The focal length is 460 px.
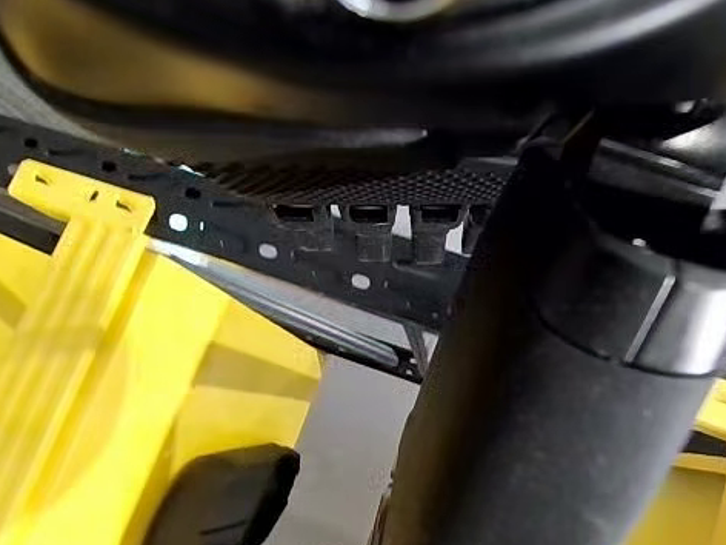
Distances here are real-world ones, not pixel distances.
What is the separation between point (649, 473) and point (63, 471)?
30.9cm

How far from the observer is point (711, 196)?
5.4 cm

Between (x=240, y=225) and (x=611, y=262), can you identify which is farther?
(x=240, y=225)

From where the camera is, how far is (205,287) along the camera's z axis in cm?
35.7

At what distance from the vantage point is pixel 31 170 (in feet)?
1.110

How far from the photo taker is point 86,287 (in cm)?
30.2

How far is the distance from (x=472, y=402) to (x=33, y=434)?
29.6cm

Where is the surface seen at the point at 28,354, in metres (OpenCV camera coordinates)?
(-0.195, 0.049, 0.296)

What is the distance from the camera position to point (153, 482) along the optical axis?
365 millimetres

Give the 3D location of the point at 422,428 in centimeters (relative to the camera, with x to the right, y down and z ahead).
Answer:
(1.0, 2.7, 7.8)

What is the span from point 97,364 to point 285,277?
11.7 cm

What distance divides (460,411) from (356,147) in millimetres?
41

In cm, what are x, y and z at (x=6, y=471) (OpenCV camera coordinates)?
(-19.3, 11.0, 27.3)

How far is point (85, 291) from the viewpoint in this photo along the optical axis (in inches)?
11.85

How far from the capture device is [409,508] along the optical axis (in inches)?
3.22

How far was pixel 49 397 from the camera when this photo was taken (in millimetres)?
281

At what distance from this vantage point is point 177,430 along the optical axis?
373 millimetres

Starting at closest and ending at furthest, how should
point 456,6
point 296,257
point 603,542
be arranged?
point 456,6, point 603,542, point 296,257

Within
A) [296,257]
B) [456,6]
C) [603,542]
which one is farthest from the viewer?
[296,257]

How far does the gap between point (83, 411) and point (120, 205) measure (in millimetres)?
126

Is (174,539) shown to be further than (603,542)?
Yes

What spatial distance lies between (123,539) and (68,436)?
0.122 m

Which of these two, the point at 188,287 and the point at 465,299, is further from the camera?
the point at 188,287
